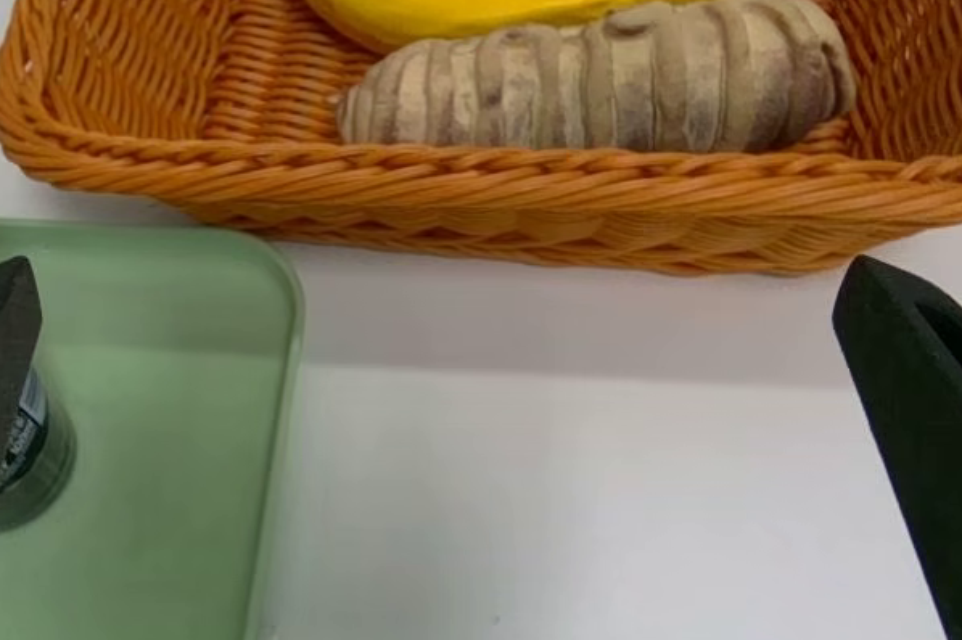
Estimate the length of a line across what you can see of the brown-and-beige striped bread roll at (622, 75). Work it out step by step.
Actual span ≈ 14.2 cm
Edges: (358, 85), (849, 67)
Apparent span = √((849 − 358)² + (85 − 67)²) = 491 px
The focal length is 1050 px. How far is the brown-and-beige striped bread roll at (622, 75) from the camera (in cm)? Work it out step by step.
Depth = focal length × actual span / apparent span = 1050 × 14.2 / 491 = 30.4 cm
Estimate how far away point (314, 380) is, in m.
0.34
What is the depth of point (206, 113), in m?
0.38
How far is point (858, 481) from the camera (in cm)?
31.0
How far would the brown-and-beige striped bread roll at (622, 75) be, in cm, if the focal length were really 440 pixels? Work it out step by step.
Depth = focal length × actual span / apparent span = 440 × 14.2 / 491 = 12.7 cm
